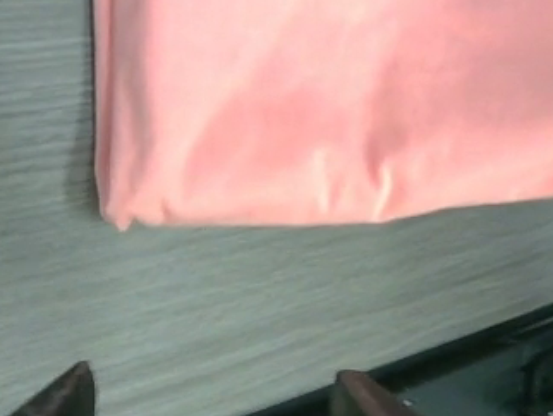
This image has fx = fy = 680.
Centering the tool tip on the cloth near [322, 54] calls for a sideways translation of 4.2 cm right.
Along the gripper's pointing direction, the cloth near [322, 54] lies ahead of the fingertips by 17.6 cm.
